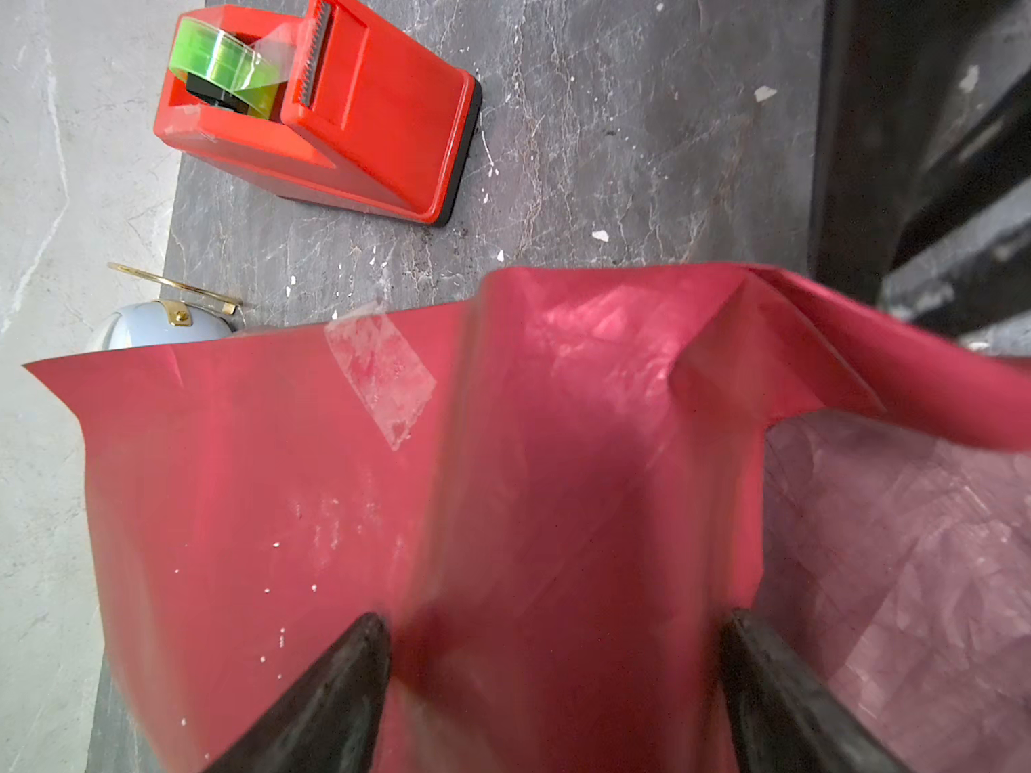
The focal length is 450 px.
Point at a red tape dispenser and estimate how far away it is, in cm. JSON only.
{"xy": [328, 112], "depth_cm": 15.5}
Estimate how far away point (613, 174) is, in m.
0.161
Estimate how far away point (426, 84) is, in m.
0.178
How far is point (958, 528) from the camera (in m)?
0.104
